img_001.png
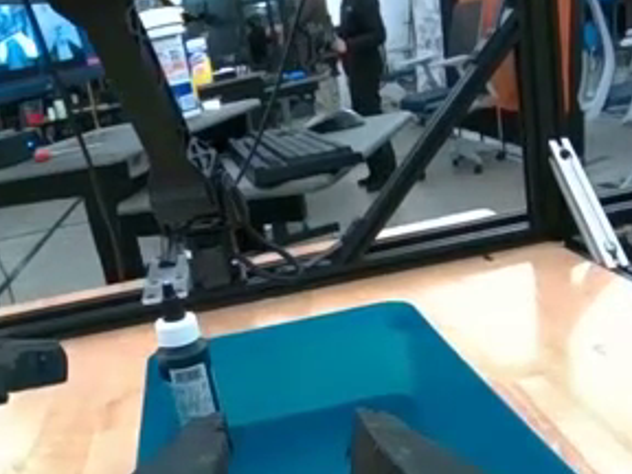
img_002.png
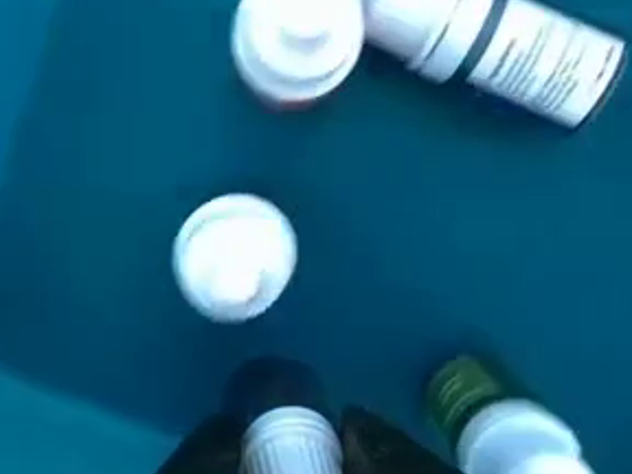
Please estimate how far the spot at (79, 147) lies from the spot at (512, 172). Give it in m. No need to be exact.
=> 0.08 metres
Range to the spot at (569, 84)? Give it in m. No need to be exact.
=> 0.12 metres
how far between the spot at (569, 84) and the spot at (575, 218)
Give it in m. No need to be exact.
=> 0.03 metres
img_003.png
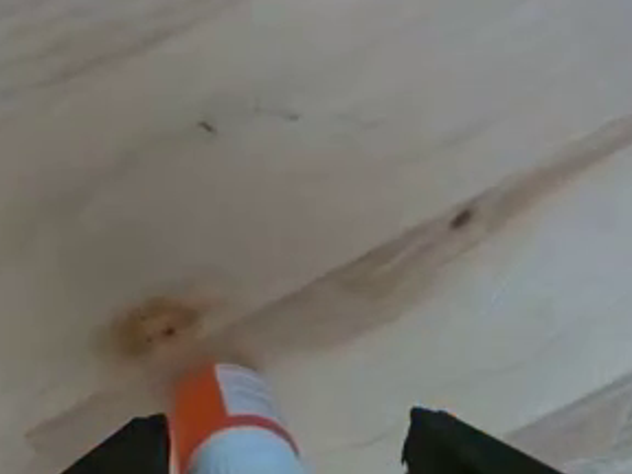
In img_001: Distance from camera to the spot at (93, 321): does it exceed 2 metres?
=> No
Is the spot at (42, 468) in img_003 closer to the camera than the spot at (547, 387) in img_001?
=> Yes
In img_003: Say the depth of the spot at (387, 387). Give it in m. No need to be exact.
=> 0.13 metres
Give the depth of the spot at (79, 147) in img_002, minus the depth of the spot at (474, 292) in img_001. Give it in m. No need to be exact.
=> -0.54 metres
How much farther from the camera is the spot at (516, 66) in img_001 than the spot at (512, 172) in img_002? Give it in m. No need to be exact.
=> 0.60 metres
